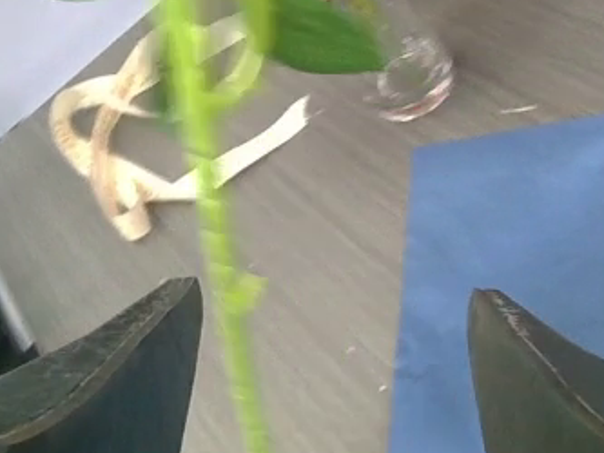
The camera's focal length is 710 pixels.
**Distance, the point at (x=280, y=415) to the point at (x=138, y=287)? In inches, please. Number only.**
6.7

**what depth is the point at (x=138, y=287) at
In inches, please. Number only.**
21.6

**When you look at this picture and think about how far things are from the camera, which would you say is nearer, the point at (x=133, y=93) or the point at (x=280, y=415)?**
point at (x=280, y=415)

**Please report the distance between the lens and the point at (x=479, y=22). In inches, please. Number only.**
21.3

**Is the point at (x=472, y=183) nearer to the point the photo was taken from than the point at (x=512, y=374)?**
No

**The point at (x=133, y=93) is how far from the point at (x=479, y=22)? In inches, please. Number only.**
12.9

